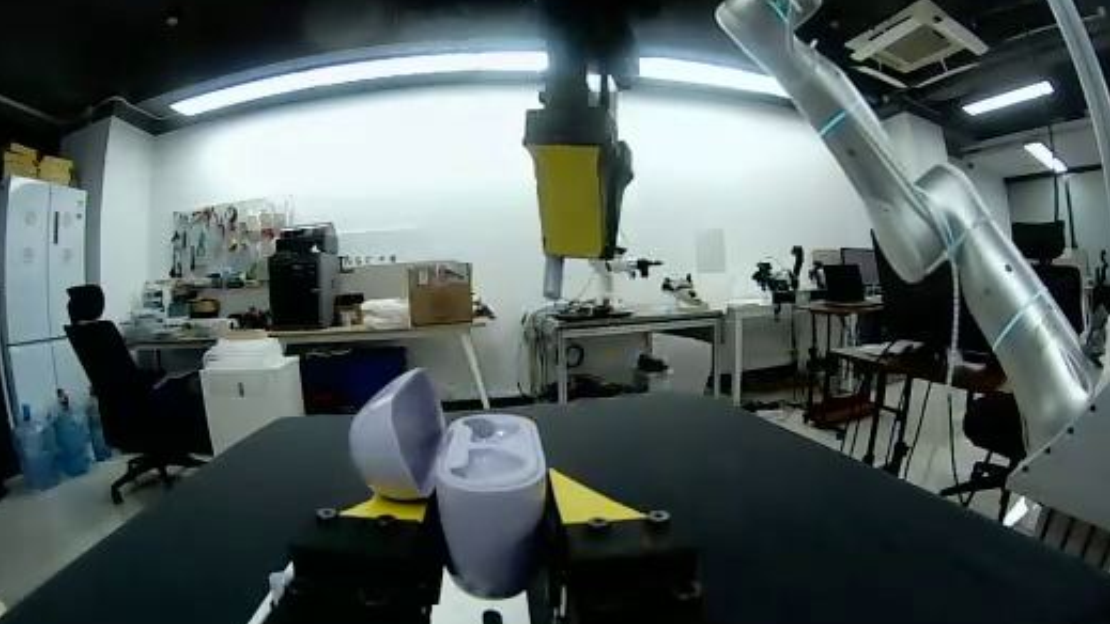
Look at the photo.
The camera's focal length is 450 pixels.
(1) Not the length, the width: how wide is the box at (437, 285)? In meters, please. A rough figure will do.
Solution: roughly 0.34 meters
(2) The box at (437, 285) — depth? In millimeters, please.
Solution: roughly 2442 millimeters
